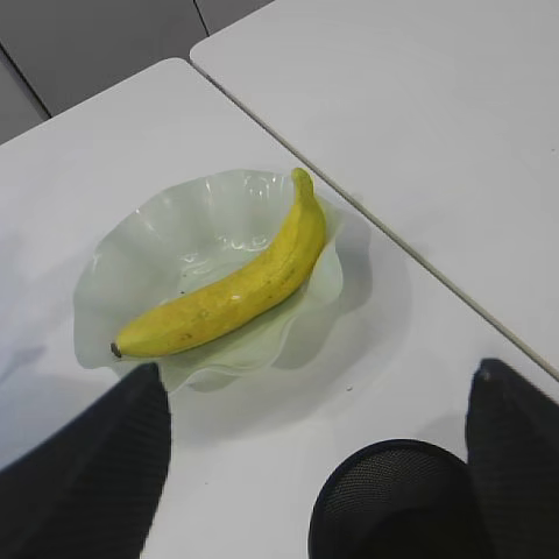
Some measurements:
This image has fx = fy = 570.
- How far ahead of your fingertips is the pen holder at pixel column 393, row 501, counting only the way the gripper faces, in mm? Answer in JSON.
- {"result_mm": 134}
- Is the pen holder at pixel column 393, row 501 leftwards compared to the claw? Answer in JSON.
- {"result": false}
